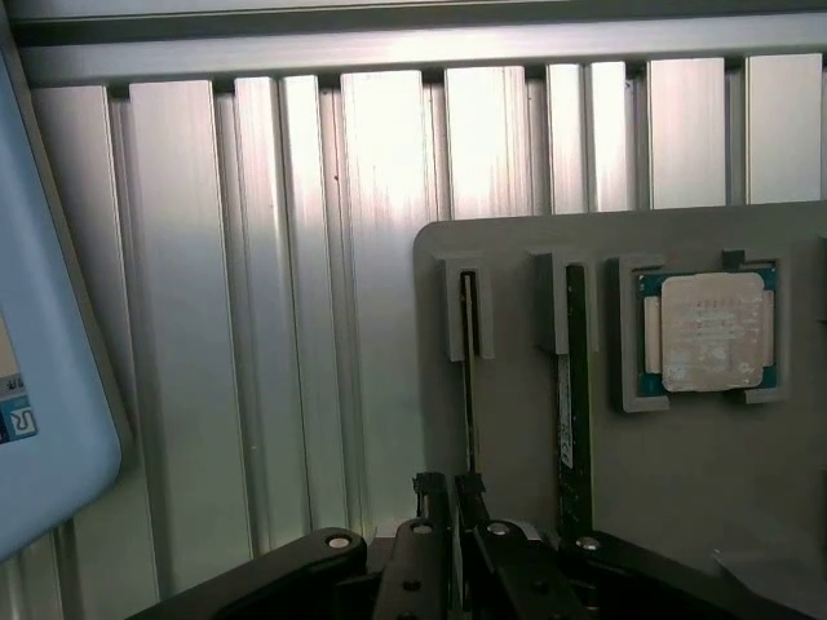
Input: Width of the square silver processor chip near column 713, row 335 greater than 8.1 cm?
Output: no
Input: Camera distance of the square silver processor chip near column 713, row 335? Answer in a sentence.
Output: That's 18.4 cm.
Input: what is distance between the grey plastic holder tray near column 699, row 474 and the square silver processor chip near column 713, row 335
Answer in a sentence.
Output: That's roughly 6.0 cm.
